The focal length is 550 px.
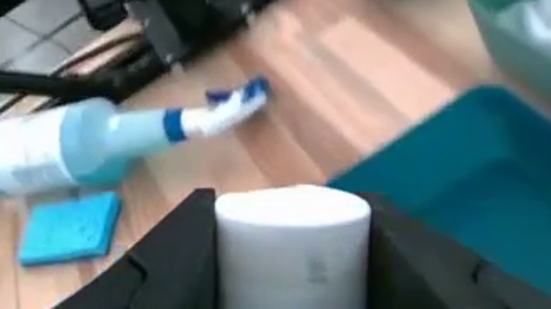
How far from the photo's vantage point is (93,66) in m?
0.726

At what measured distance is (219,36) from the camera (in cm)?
65.2

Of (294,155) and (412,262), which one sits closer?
(412,262)

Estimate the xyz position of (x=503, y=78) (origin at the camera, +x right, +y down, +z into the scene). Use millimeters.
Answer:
(188, -64, 464)

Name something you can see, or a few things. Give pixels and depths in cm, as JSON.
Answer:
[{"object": "white bottle", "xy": [289, 277], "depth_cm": 8.0}]

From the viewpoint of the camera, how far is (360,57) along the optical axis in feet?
1.793

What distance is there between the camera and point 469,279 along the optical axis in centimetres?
7.2

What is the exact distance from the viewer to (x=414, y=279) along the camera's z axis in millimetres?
76

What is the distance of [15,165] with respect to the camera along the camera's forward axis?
0.537 m

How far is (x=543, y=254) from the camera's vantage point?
1.199 feet

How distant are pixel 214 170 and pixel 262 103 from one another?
7.9 centimetres

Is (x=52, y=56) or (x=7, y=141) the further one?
(x=52, y=56)

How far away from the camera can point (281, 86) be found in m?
0.563

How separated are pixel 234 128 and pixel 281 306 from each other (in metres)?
0.475

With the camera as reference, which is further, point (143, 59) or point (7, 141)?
point (143, 59)

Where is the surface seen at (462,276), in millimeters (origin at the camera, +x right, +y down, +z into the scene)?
(24, 15, 72)

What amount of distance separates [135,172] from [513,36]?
0.372 meters

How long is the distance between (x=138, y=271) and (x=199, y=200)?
2.9 centimetres
